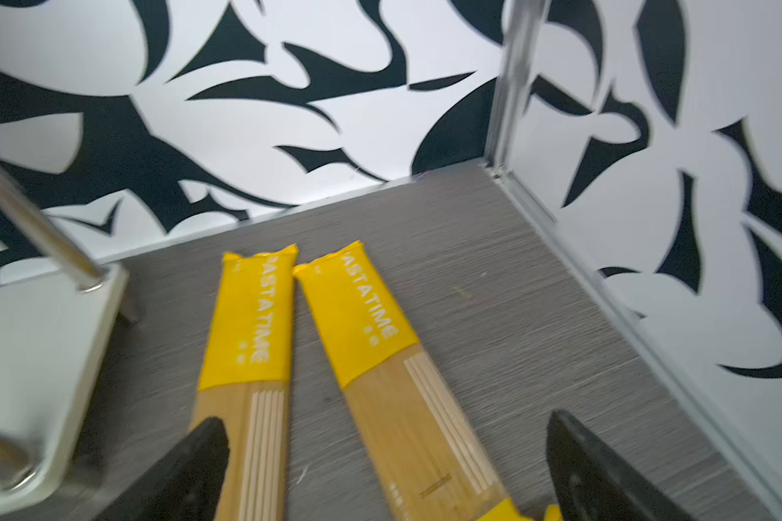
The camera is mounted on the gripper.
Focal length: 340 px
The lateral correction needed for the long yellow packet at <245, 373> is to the left.
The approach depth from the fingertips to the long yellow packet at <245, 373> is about 16.7 cm.
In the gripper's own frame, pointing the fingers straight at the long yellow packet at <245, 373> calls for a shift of 13.2 cm to the left and 16.4 cm down.
